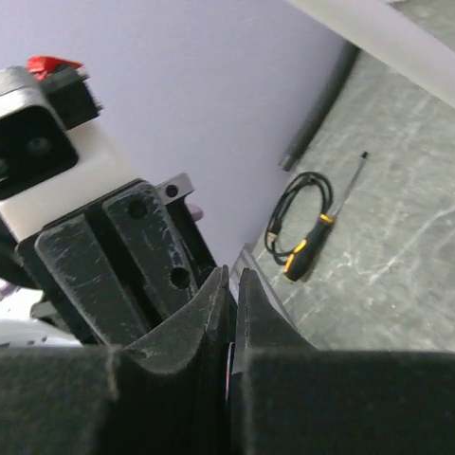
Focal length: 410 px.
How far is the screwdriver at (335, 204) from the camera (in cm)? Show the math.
Physical size ≈ 19.7 cm
Opposite edges: (289, 279), (367, 153)
Size in the image = √((367 - 289)² + (279 - 153)²) = 148 px
Depth = focal length · physical size / size in the image = 410 · 19.7 / 148 = 54.6 cm
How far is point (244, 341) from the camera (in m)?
0.081
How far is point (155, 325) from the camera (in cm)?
16.0
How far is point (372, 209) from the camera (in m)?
0.493
